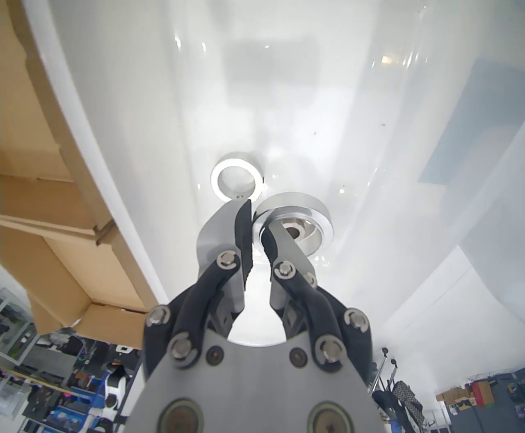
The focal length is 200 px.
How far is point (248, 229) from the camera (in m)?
0.124
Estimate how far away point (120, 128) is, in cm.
17.4
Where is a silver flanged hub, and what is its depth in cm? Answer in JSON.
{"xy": [301, 214], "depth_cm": 12.1}
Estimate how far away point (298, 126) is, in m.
0.161
